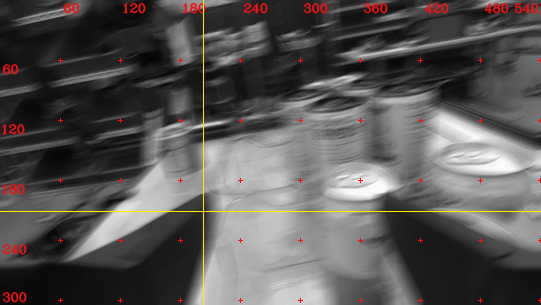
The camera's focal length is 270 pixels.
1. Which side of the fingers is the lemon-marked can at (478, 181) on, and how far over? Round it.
Something like 13cm to the right.
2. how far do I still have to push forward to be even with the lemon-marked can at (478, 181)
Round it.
About 7cm.
